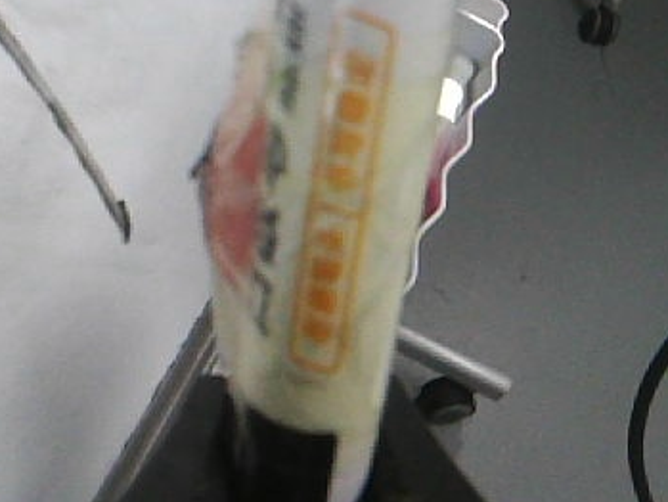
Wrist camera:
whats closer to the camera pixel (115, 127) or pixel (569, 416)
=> Pixel (115, 127)
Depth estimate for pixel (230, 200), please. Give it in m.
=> 0.102 m
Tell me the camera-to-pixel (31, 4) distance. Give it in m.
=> 0.189 m
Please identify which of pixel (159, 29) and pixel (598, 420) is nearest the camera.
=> Pixel (159, 29)
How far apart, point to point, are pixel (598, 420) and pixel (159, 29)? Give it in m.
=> 1.222 m
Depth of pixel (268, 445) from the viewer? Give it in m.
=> 0.086 m
